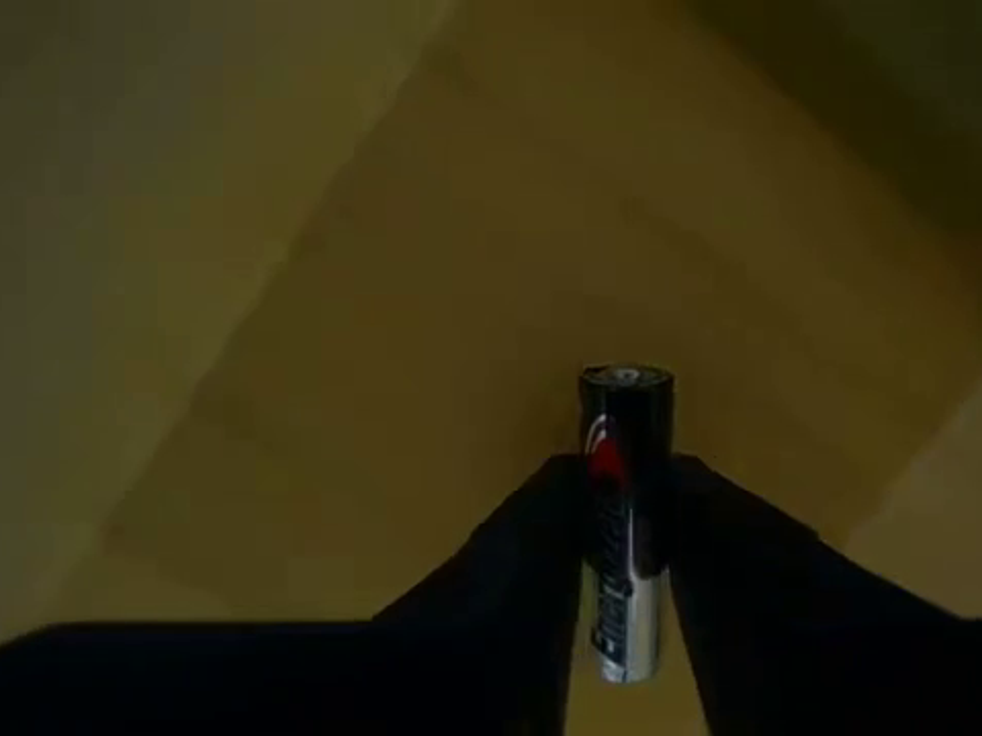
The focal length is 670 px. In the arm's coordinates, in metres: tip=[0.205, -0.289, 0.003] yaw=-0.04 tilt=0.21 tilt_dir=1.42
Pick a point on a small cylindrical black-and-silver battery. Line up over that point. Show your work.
Small cylindrical black-and-silver battery: at (625, 391)
Where the gripper would land: (621, 483)
Gap right in the image ~ -0.002 m
Gap up in the image ~ 0.018 m
Image right, in the arm's axes = (cos(yaw), sin(yaw)) = (cos(-0.04), sin(-0.04)) = (0.999, -0.040)
Image up, in the arm's axes = (-sin(yaw), cos(yaw)) = (0.040, 0.999)
Move = gap right * image right + gap up * image up = -0.002 * (0.999, -0.040) + 0.018 * (0.040, 0.999) = (-0.001, 0.018) m
Goal = tip + move = (0.205, -0.289) + (-0.001, 0.018) = (0.204, -0.271) m
Distance to move = sqrt((-0.001)**2 + 0.018**2) = 0.018 m
Already lined up (within 0.02 m)? 0.018 < 0.02, so yes
